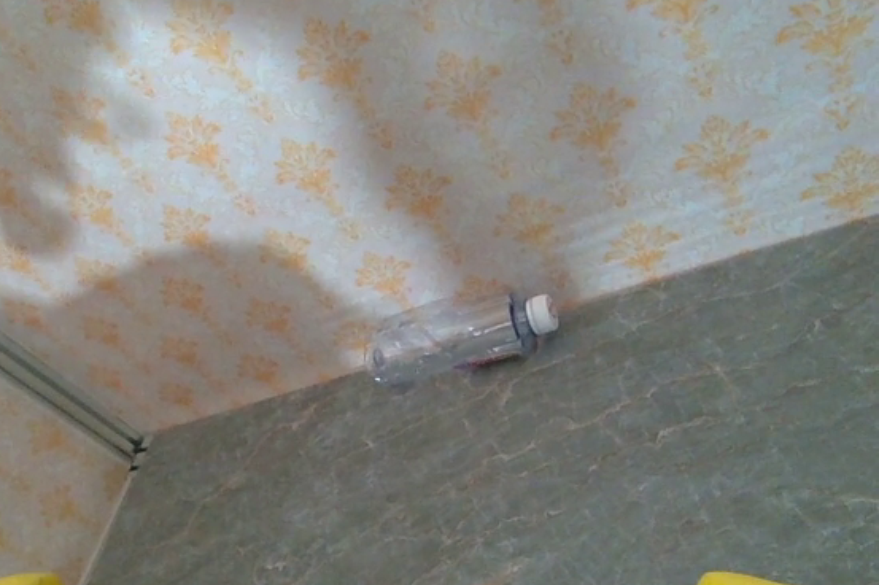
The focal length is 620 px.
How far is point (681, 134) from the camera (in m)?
0.433
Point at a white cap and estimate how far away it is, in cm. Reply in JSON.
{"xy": [542, 315], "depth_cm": 51.5}
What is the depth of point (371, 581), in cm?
49.3
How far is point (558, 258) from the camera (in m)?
0.531
